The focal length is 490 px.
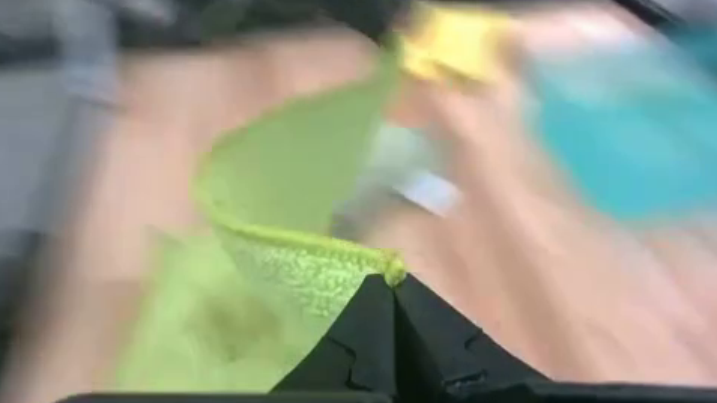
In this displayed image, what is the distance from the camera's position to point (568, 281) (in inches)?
15.24

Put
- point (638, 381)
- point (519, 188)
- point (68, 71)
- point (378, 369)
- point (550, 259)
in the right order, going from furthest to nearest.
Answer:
point (68, 71)
point (519, 188)
point (550, 259)
point (638, 381)
point (378, 369)

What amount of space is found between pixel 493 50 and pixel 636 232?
316 millimetres

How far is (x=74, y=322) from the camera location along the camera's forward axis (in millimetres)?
366

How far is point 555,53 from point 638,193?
0.251m

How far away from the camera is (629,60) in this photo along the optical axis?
0.611 metres

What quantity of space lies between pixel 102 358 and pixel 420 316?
343mm

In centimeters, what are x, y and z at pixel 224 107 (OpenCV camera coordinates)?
(-15.6, -10.9, 56.4)

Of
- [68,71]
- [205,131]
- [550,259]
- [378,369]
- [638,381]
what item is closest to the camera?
[378,369]

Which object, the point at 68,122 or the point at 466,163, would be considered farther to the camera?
the point at 68,122

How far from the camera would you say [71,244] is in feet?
1.386

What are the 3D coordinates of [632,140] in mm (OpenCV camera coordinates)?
(276, -61, 506)

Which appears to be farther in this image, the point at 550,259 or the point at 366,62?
the point at 366,62

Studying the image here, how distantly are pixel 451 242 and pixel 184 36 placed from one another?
502 mm

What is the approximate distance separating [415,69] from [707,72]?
33.4 cm

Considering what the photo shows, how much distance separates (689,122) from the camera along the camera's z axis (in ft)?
1.714

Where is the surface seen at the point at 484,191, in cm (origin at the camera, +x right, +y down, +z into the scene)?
(11.6, -0.9, 45.9)

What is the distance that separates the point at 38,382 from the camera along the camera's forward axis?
1.091ft

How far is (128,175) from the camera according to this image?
486 mm

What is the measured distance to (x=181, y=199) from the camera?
460mm

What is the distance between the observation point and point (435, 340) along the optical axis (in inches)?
2.89

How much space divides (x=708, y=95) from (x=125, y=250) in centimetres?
62.6

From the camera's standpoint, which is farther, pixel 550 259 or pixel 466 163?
pixel 466 163
